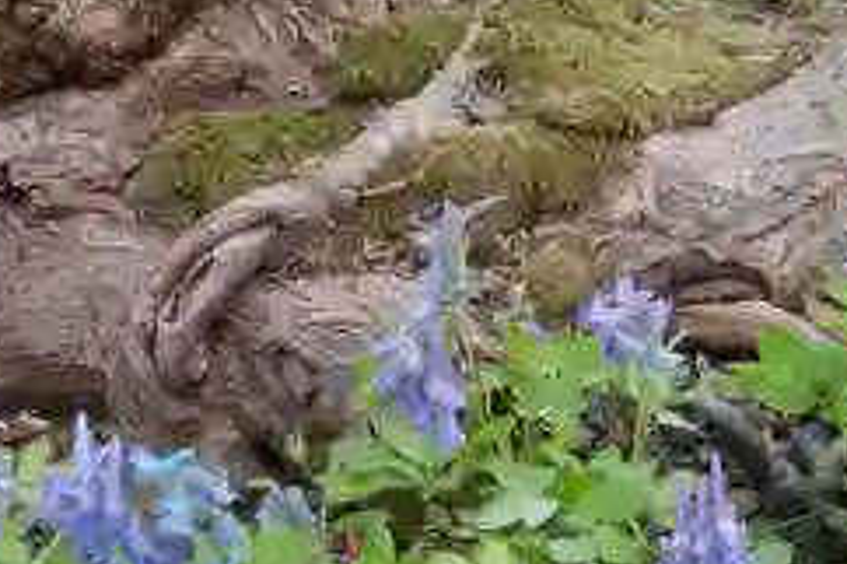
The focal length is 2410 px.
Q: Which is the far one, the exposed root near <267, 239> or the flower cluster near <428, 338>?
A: the exposed root
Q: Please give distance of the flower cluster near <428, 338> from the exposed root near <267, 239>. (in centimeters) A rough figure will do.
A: 23 centimeters
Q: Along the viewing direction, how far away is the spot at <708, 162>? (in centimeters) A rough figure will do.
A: 105 centimeters
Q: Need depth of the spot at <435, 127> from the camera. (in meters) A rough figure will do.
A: 1.05 meters
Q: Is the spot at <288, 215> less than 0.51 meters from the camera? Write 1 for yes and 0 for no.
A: 0
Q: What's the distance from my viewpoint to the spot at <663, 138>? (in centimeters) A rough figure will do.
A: 107 centimeters
